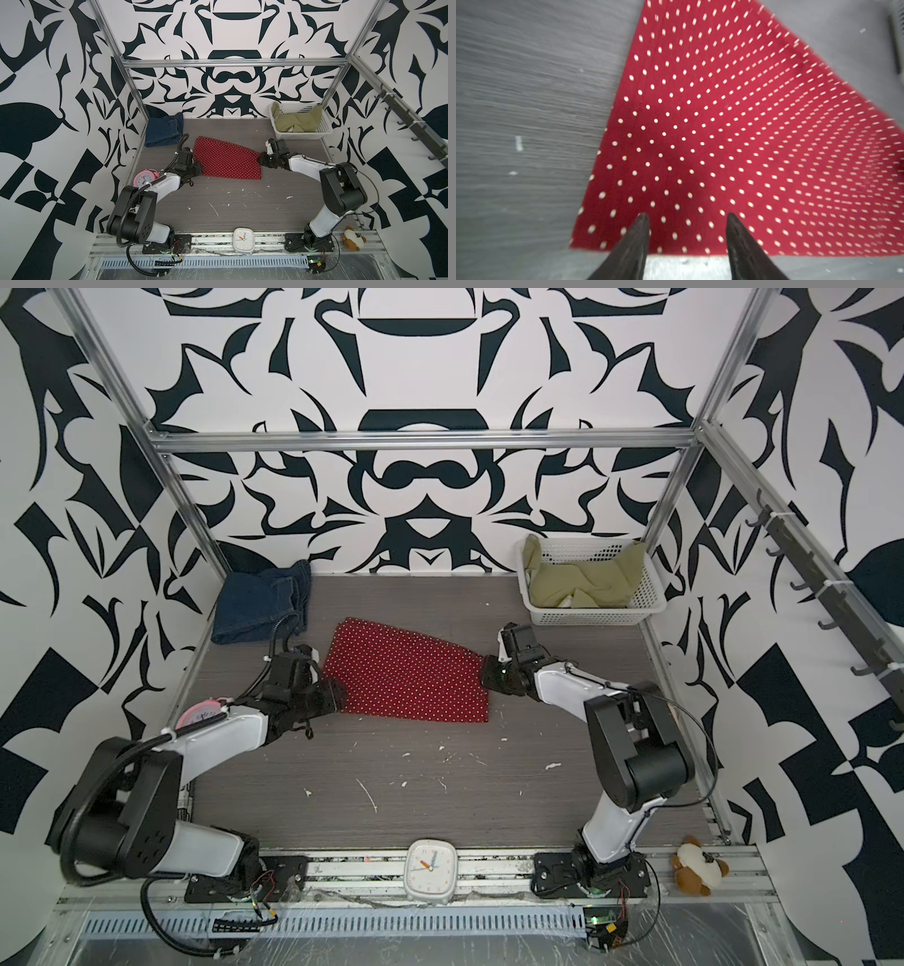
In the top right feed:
Find the real distance, not the image one, between the surface at column 701, row 266 and the red dotted skirt located at column 723, row 133. (Unit: m) Return JSON.
Answer:
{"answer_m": 0.112}
Say which is nearer to the lens: the surface at column 639, row 137 or the red dotted skirt located at column 723, row 133. Return JSON.
Answer:
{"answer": "surface at column 639, row 137"}
Which is more close to camera, the surface at column 701, row 266 or the surface at column 709, row 31? Return JSON.
Answer:
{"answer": "surface at column 701, row 266"}
Seen from the camera, which is farther off, the surface at column 627, row 49 or the surface at column 623, row 188? Return JSON.
Answer:
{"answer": "surface at column 627, row 49"}
Need depth of the surface at column 611, row 215 from the camera. (Unit: m) Return JSON.
Answer:
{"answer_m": 0.110}
Estimate the camera's range to the surface at column 606, row 40. (Unit: m) Return JSON.
Answer:
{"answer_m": 0.133}
Report the point-to-point distance between the surface at column 606, row 40 and the surface at column 639, row 137. (Unit: m) Return JSON.
Answer:
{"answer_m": 0.083}
